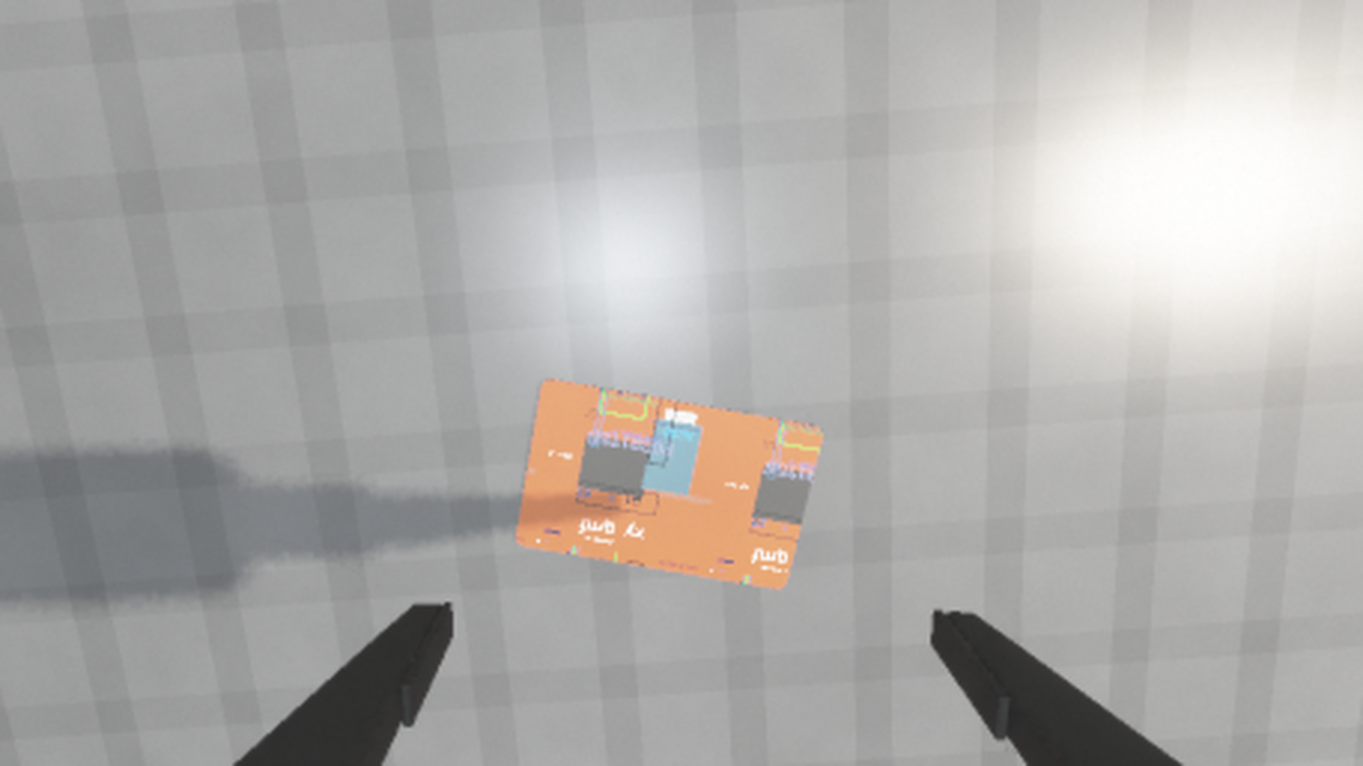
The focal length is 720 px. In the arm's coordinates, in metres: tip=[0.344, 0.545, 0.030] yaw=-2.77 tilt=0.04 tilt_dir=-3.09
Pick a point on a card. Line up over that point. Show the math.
Card: at (666, 484)
Going straight down, the gripper lands at: (664, 485)
Gap right in the image ≈ 0.000 m
Gap up in the image ≈ 0.001 m
Image right, in the arm's axes = (cos(yaw), sin(yaw)) = (cos(-2.77), sin(-2.77)) = (-0.932, -0.363)
Image up, in the arm's axes = (-sin(yaw), cos(yaw)) = (0.363, -0.932)
Move = gap right · image right + gap up · image up = 0.000 · (-0.932, -0.363) + 0.001 · (0.363, -0.932) = (0.000, -0.001) m
New position = tip + move = (0.344, 0.545) + (0.000, -0.001) = (0.344, 0.544) m
Distance to move = √(0.000² + (-0.001)²) = 0.001 m
Lined up before moving (within 0.02 m)? 0.001 < 0.02, so yes
